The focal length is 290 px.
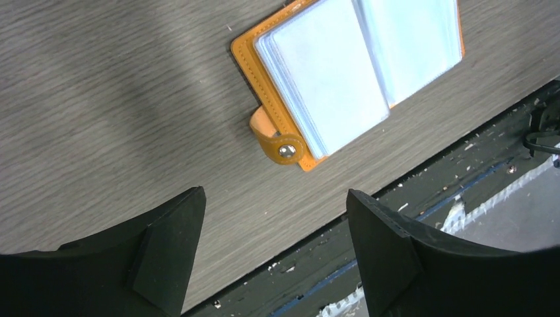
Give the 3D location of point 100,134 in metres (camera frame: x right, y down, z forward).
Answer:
(-0.096, -0.013, 0.151)

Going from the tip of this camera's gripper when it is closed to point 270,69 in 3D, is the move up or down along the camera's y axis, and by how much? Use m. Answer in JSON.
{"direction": "up", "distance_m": 0.070}

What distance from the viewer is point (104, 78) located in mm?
141

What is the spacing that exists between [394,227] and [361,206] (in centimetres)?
3.1

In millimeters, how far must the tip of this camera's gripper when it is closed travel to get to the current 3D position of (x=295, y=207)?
84

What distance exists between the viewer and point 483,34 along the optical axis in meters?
0.232

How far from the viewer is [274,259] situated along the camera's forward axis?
24.7 cm

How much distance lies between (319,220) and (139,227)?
177mm

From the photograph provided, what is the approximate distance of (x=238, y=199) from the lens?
20.4 centimetres

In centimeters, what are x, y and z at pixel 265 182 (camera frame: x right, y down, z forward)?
(-1.0, 1.7, 20.7)

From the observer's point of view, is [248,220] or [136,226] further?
[248,220]

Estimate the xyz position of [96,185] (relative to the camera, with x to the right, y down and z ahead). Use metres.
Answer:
(-0.104, 0.015, 0.161)

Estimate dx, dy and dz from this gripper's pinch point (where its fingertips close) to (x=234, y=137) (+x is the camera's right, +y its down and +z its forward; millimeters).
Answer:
(-26, -32, 33)

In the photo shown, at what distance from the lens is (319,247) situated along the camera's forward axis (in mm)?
261

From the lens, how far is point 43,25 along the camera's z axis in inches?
4.90

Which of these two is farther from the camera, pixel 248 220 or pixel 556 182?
pixel 556 182

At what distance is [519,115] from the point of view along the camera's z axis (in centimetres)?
30.0

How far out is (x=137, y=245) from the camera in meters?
0.079

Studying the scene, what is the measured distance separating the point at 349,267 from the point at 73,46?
11.00 inches

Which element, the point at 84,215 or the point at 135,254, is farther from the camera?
the point at 84,215

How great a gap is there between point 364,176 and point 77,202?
0.206 meters

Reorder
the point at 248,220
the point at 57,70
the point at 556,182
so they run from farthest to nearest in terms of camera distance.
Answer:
1. the point at 556,182
2. the point at 248,220
3. the point at 57,70

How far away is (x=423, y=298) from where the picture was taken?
71 mm

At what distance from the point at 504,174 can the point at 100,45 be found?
16.11 inches

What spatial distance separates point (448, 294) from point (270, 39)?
0.463ft

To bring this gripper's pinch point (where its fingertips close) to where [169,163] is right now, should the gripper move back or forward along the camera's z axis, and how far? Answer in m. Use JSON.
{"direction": "forward", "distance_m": 0.023}

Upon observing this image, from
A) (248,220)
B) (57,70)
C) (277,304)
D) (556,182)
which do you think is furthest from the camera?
(556,182)
